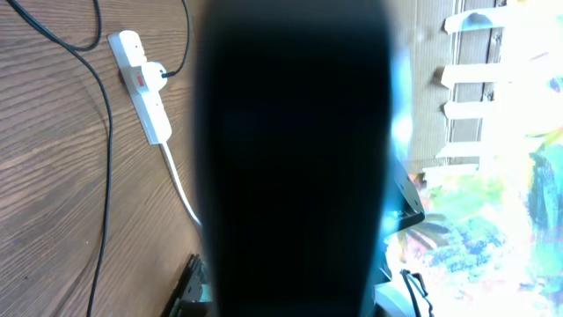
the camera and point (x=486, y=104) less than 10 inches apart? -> No.
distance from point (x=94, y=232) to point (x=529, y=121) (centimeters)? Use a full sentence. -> Between point (x=94, y=232) and point (x=529, y=121), the distance is 117.1 centimeters.
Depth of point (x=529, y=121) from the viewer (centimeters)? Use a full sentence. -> The range from the camera to point (x=529, y=121) is 88.7 centimeters.
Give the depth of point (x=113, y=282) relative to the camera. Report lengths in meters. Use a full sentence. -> The range from the camera to point (x=113, y=282) is 0.428 meters.
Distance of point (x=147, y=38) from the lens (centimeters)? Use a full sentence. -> Point (x=147, y=38) lies at roughly 58.9 centimeters from the camera.
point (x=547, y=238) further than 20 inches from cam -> Yes.
